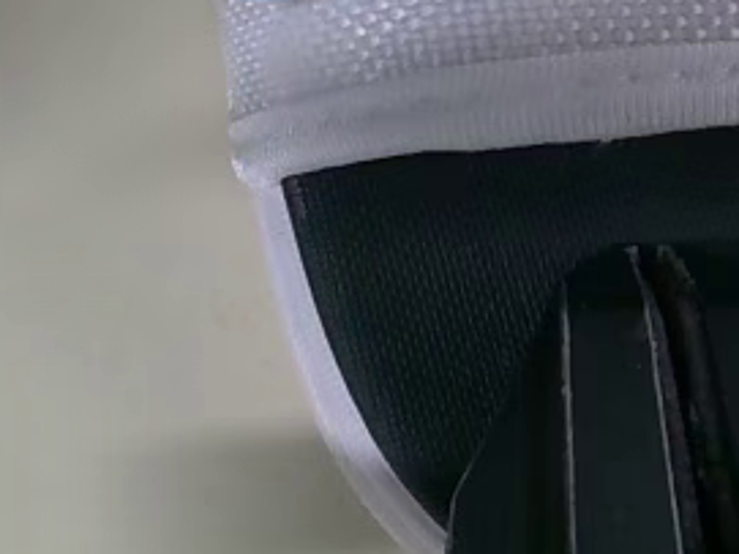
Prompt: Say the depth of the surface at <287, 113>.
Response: 10.2 cm

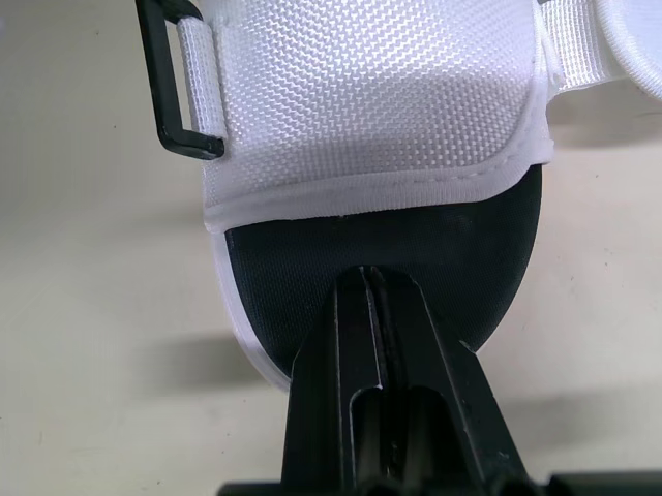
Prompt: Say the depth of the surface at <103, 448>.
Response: 10.1 cm

